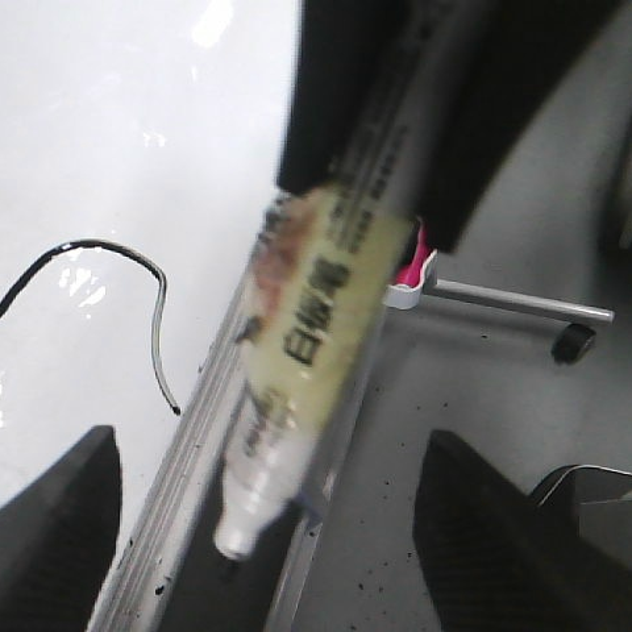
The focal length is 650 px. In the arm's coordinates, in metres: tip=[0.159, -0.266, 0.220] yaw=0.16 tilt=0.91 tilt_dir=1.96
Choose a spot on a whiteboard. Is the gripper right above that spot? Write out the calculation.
Whiteboard: pixel (121, 121)
Where the gripper would land: (285, 492)
Error right in the picture ≈ -0.072 m
Error up in the picture ≈ 0.147 m
Picture right, in the arm's axes = (cos(yaw), sin(yaw)) = (cos(0.16), sin(0.16)) = (0.987, 0.159)
Picture up, in the arm's axes = (-sin(yaw), cos(yaw)) = (-0.159, 0.987)
Move = error right * picture right + error up * picture up = -0.072 * (0.987, 0.159) + 0.147 * (-0.159, 0.987) = (-0.094, 0.134) m
New position = tip + move = (0.159, -0.266) + (-0.094, 0.134) = (0.065, -0.132) m
Distance to move = sqrt((-0.094)^2 + 0.134^2) = 0.164 m
Lined up (within 0.02 m)? 0.164 >= 0.02, so no
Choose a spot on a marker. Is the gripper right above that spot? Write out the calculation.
Marker: pixel (329, 246)
Where the gripper would land: (285, 492)
Error right in the picture ≈ 0.015 m
Error up in the picture ≈ 0.031 m
Picture right, in the arm's axes = (cos(yaw), sin(yaw)) = (cos(0.16), sin(0.16)) = (0.987, 0.159)
Picture up, in the arm's axes = (-sin(yaw), cos(yaw)) = (-0.159, 0.987)
Move = error right * picture right + error up * picture up = 0.015 * (0.987, 0.159) + 0.031 * (-0.159, 0.987) = (0.010, 0.033) m
New position = tip + move = (0.159, -0.266) + (0.010, 0.033) = (0.169, -0.233) m
Distance to move = sqrt(0.010^2 + 0.033^2) = 0.034 m
Lined up (within 0.02 m)? 0.034 >= 0.02, so no
